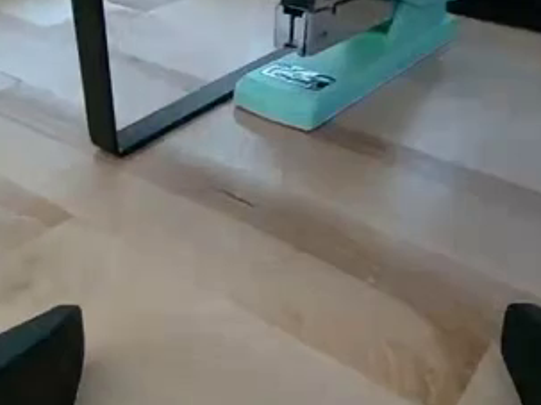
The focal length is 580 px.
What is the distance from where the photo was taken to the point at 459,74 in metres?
0.244

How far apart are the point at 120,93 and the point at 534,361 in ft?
0.549

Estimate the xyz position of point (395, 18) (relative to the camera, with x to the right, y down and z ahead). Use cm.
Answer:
(4.9, -7.2, 23.4)

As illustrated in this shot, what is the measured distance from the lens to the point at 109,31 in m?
0.265

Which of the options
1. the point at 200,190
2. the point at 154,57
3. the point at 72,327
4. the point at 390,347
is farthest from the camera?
the point at 154,57

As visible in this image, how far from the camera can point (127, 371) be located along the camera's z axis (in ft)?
0.361

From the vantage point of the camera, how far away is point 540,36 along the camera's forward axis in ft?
0.952

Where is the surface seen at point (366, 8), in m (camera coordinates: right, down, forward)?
(0.035, -0.072, 0.218)

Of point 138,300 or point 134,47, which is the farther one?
point 134,47

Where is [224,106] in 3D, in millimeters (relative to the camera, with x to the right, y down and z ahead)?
(-17, -34, 208)

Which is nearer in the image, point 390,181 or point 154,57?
point 390,181

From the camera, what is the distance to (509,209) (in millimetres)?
164

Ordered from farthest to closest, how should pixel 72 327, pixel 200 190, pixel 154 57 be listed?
pixel 154 57
pixel 200 190
pixel 72 327

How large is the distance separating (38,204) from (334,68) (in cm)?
11.8

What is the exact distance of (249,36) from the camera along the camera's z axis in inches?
10.52

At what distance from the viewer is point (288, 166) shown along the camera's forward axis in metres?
0.176

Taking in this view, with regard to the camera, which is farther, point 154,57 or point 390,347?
point 154,57

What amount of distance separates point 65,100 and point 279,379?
13.9cm

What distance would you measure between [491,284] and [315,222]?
0.151 ft

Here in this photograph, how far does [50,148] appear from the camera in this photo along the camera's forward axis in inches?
6.99

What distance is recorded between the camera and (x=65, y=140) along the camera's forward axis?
18.2cm

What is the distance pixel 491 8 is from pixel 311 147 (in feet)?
0.568
